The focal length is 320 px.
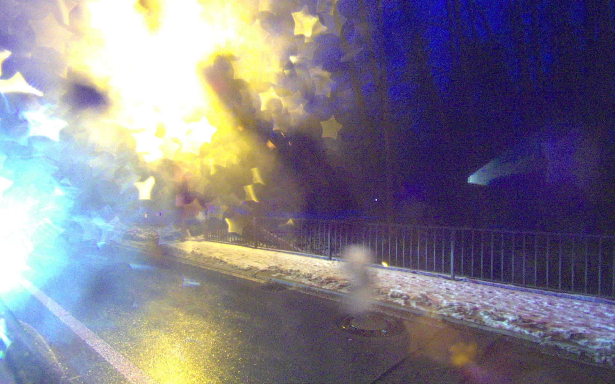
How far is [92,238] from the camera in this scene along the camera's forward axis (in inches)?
501

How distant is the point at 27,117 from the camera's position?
1654 inches

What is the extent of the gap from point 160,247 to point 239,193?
62025mm

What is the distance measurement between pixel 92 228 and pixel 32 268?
36.2 feet

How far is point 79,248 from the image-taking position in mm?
10061

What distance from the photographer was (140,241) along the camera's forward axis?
38.5 ft

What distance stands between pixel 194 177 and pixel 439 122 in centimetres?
1765

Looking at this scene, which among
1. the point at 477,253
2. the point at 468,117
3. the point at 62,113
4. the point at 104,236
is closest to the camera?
the point at 104,236

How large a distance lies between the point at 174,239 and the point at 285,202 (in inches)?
1700

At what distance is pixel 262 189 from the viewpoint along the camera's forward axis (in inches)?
604

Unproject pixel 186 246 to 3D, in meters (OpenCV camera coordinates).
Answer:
(-3.69, 1.71, 10.13)

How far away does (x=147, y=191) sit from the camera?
160 feet

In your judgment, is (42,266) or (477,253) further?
(477,253)

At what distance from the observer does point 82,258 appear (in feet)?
26.7

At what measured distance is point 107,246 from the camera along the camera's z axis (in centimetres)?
1061

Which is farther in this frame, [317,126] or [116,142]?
[116,142]

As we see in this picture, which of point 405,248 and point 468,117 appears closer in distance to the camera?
point 405,248

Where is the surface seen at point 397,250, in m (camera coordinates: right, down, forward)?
(4.19, 2.56, 14.09)

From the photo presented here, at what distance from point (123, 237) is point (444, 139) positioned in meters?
20.0

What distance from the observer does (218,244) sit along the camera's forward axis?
33.9 feet

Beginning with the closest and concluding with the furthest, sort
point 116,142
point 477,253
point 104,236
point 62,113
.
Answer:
point 104,236
point 477,253
point 62,113
point 116,142

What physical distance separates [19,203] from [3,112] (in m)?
12.3

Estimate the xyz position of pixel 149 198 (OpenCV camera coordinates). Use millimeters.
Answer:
(-23753, 1139, 49377)
